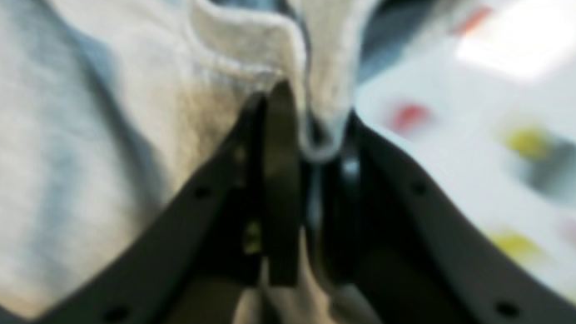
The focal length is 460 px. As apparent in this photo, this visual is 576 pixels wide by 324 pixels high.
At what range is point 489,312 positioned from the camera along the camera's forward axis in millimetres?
56

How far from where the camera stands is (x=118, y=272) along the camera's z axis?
6.7 centimetres

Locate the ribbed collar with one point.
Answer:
(315, 37)

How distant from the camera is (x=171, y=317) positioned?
61 millimetres

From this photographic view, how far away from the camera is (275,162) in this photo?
0.289ft

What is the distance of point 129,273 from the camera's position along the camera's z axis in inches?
2.63

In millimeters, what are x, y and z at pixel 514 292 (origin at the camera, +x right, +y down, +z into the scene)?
(29, 17, 59)

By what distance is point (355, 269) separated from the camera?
0.303 ft

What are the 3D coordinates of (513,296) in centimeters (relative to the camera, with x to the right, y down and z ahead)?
(2.9, 1.7, 5.8)

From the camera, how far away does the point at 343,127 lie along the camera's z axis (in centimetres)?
9.6

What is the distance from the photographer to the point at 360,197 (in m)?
0.089
